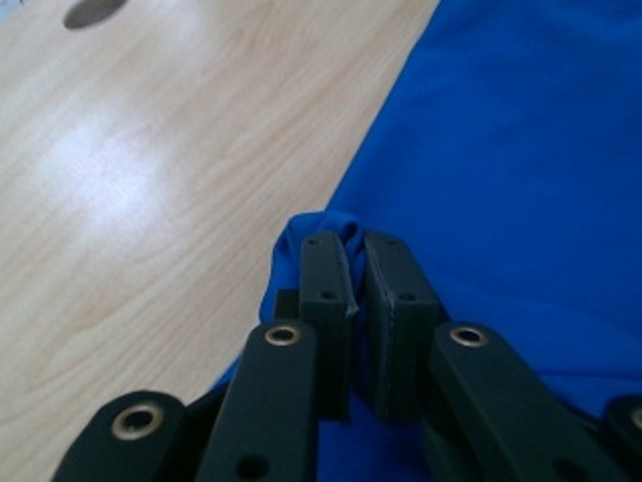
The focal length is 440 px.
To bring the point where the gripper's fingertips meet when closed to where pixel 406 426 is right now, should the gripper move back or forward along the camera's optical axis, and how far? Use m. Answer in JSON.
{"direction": "back", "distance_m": 0.030}

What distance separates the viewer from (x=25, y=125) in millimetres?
230

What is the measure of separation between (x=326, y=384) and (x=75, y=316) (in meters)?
0.116

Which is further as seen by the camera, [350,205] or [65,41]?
[65,41]

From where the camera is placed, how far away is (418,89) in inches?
6.45

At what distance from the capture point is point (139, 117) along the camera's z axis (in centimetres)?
20.8

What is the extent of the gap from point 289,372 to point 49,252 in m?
0.154

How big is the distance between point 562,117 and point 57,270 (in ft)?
0.617

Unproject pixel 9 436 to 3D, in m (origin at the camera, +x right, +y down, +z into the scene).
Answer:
(-0.099, 0.062, 0.135)

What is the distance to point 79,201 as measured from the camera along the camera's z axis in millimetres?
186

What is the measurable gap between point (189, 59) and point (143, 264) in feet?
0.400

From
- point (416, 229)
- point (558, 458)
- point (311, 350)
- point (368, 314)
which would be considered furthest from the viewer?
point (416, 229)

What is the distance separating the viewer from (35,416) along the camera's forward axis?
0.449 ft

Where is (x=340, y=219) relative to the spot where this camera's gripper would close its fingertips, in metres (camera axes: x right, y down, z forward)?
(-0.002, -0.013, 0.003)

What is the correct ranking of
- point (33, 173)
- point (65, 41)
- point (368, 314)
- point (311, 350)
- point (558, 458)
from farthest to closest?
point (65, 41) → point (33, 173) → point (368, 314) → point (311, 350) → point (558, 458)

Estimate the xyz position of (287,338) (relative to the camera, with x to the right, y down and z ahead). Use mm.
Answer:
(-6, 16, 74)

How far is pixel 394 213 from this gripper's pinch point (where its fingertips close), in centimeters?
2.8

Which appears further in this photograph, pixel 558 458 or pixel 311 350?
pixel 311 350

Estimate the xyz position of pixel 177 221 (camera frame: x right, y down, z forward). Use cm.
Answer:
(-5.5, -0.7, 16.6)

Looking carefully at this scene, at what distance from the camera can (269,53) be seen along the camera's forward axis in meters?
0.210

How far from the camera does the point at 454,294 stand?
10.5 cm

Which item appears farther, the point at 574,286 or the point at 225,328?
the point at 225,328

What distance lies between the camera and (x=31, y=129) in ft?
0.743

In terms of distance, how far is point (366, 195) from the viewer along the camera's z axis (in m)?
0.139

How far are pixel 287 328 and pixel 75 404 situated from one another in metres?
0.102

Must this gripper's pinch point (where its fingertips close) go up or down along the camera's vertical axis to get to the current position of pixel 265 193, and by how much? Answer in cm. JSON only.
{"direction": "up", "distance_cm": 2.5}

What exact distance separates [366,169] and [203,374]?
0.272 ft
